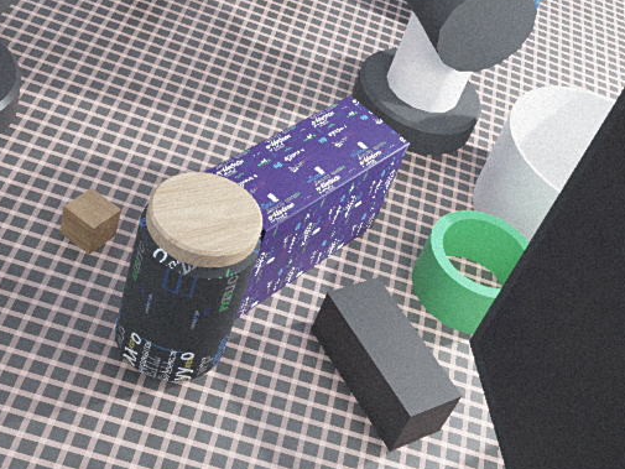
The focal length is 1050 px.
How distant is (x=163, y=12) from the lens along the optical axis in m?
1.03

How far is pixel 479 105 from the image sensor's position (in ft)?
3.33

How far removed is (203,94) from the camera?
96.7 cm

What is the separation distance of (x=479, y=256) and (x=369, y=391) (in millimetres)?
204

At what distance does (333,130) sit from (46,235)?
23.2 centimetres

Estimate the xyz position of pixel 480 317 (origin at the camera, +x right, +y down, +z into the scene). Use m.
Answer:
(0.136, 0.067, 0.839)

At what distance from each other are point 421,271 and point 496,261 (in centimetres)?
8.2

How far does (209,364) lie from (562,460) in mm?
297

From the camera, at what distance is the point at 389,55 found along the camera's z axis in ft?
3.38

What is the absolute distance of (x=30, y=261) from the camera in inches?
30.98

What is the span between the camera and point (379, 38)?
110.6 cm

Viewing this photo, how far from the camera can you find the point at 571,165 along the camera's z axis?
1029 millimetres

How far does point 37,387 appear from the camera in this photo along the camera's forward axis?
2.354ft

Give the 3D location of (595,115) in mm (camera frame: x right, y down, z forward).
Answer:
(272, -114, 987)
